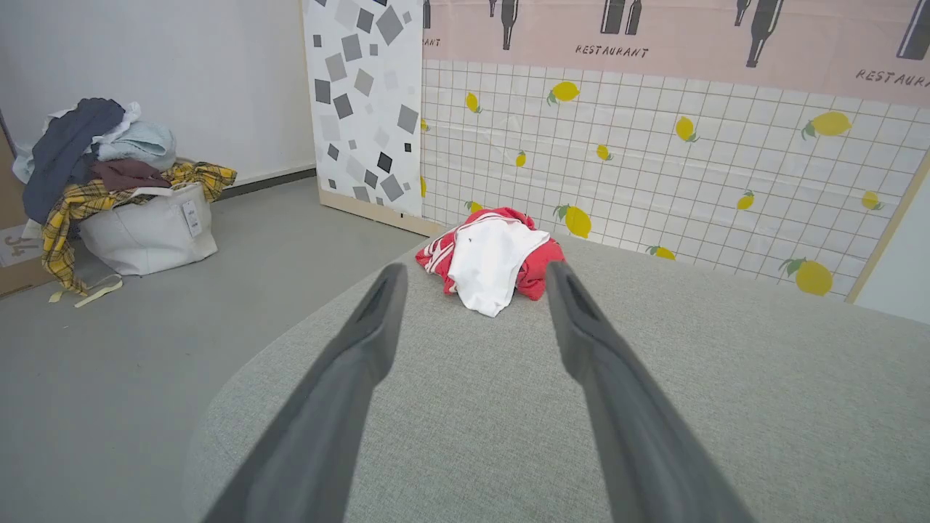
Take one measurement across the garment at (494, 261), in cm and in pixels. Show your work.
True size: about 7.8 cm
Endpoints: (456, 238), (516, 275)
Size in pixels = sqrt((516 - 456)^2 + (275 - 238)^2) = 70 px
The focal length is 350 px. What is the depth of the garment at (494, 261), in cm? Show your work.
Depth = focal length * true size / size in pixels = 350 * 7.8 / 70 = 39.0 cm
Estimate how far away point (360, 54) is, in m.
1.211
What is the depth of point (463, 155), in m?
1.171
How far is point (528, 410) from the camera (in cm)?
27.5
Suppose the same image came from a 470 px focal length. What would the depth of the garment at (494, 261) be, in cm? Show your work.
Depth = focal length * true size / size in pixels = 470 * 7.8 / 70 = 52.4 cm
